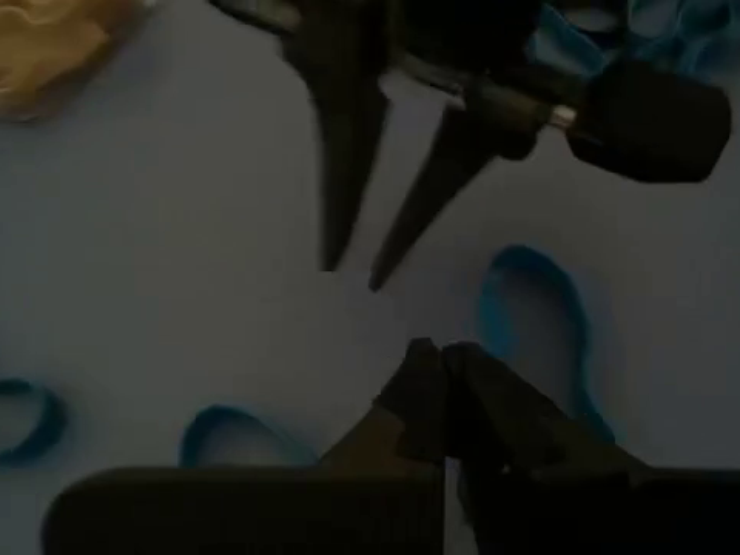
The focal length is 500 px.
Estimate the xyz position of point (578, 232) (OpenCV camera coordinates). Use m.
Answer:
(0.106, -0.023, 0.245)

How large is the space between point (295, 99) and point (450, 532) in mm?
268

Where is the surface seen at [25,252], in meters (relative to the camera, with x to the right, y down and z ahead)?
(-0.190, -0.014, 0.290)

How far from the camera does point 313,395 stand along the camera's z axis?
222mm

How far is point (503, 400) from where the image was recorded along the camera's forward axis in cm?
7.5

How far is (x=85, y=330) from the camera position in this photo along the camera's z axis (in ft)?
0.843

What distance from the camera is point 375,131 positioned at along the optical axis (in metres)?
0.183

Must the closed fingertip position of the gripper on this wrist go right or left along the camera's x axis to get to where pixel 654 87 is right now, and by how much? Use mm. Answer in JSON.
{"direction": "right", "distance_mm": 63}

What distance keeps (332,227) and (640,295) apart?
146mm

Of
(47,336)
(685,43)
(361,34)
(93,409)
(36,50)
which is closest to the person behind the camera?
(361,34)

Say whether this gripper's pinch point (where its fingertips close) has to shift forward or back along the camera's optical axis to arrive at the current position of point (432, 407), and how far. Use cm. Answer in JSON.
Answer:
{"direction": "back", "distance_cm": 3.5}

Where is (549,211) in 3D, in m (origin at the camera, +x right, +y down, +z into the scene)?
(0.094, -0.034, 0.254)

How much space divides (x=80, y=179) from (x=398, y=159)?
0.194 meters

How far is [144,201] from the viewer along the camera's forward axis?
29.9 centimetres

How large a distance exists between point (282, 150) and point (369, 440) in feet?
0.870

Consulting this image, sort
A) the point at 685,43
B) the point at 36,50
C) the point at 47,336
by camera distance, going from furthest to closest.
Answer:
the point at 36,50, the point at 685,43, the point at 47,336

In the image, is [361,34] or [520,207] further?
[520,207]

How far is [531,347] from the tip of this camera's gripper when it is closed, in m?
0.122

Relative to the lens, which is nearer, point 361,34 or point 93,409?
point 361,34

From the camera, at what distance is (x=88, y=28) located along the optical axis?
36.3 centimetres

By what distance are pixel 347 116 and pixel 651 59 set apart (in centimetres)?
23.0

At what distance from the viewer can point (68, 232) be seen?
0.294 m

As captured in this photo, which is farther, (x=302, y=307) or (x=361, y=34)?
(x=302, y=307)

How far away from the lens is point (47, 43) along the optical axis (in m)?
0.349

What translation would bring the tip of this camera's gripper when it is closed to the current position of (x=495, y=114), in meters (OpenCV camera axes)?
(0.021, -0.071, 0.045)

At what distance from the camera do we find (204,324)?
0.818 ft

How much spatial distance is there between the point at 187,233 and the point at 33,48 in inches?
7.43
